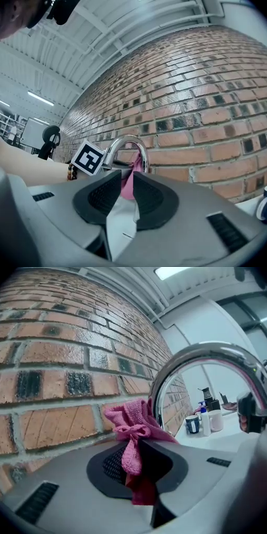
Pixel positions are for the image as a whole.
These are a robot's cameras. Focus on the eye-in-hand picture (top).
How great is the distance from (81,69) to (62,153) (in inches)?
75.82

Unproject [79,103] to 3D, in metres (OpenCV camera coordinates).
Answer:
(-1.133, -0.618, 1.372)

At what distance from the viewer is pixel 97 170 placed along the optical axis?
0.158 metres

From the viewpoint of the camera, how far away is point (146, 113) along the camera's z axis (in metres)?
0.370

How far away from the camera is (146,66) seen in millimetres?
510

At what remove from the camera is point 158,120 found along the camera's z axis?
0.323 metres

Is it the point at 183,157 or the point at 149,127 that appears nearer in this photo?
the point at 183,157

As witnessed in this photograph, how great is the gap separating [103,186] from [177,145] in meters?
0.264

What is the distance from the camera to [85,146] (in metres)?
0.159

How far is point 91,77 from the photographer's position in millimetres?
1579

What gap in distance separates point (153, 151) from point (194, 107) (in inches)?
9.23

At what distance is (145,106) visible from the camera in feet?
1.265

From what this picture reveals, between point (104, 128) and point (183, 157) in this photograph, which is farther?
point (104, 128)

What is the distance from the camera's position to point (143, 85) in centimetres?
44.8

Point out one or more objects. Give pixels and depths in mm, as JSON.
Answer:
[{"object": "faucet", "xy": [126, 140], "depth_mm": 177}]

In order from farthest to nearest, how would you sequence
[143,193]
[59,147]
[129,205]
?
[59,147]
[129,205]
[143,193]

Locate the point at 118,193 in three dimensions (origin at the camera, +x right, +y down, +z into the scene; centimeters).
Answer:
(-2.1, 8.5, 9.4)

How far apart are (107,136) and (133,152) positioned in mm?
217
